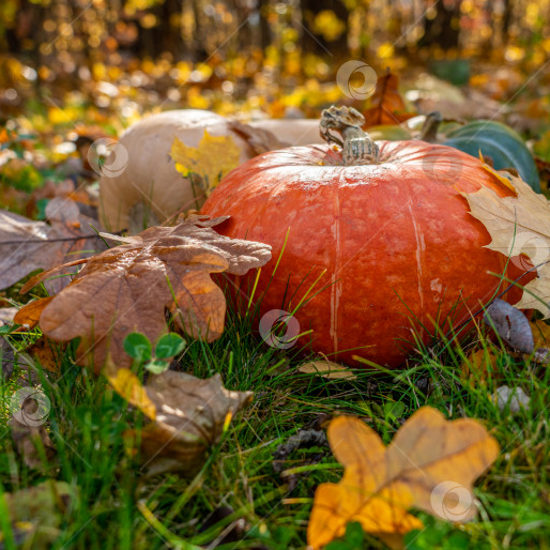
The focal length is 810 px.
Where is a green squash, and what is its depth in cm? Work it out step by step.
Location: (495, 148)
Edge pixels: (457, 127), (538, 173)
Apparent size = sqrt((538 - 457)^2 + (173 - 127)^2) = 93 px
Real size: about 8.2 cm
Distance from the camera = focal length * real size / apparent size = 810 * 8.2 / 93 = 71.4 cm
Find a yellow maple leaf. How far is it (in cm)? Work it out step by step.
Location: (205, 158)
Edge pixels: (174, 162), (240, 155)
Apparent size = sqrt((240 - 174)^2 + (162 - 155)^2) = 66 px
Real size: about 5.3 cm
Distance from the camera = focal length * real size / apparent size = 810 * 5.3 / 66 = 65.0 cm
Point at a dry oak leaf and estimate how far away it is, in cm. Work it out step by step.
Location: (146, 290)
Edge pixels: (43, 331), (265, 245)
Apparent size = sqrt((265 - 43)^2 + (331 - 245)^2) = 238 px
Real size: about 13.6 cm
Distance from the camera = focal length * real size / apparent size = 810 * 13.6 / 238 = 46.3 cm
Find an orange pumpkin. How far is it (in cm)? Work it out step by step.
Location: (366, 244)
Edge pixels: (202, 209), (533, 276)
Apparent size = sqrt((533 - 202)^2 + (276 - 209)^2) = 338 px
Real size: about 21.3 cm
Distance from the camera = focal length * real size / apparent size = 810 * 21.3 / 338 = 51.0 cm
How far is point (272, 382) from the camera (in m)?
0.49
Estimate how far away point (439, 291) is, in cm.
50.8
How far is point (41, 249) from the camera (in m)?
0.64
